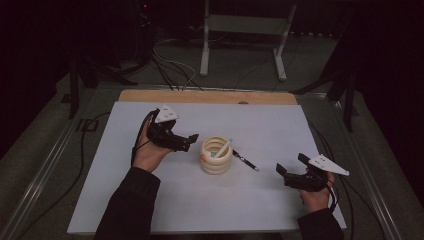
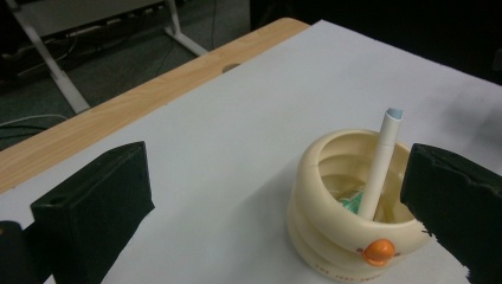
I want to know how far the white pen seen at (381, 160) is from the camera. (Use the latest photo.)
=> 16.8 centimeters.
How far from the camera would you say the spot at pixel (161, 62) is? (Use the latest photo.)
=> 157.3 centimeters.
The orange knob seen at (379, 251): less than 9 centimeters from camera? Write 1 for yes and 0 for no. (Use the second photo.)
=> 0
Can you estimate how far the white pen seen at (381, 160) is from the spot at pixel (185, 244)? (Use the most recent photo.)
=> 18.7 centimeters.
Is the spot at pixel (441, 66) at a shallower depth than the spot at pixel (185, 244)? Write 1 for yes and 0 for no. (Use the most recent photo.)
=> 0
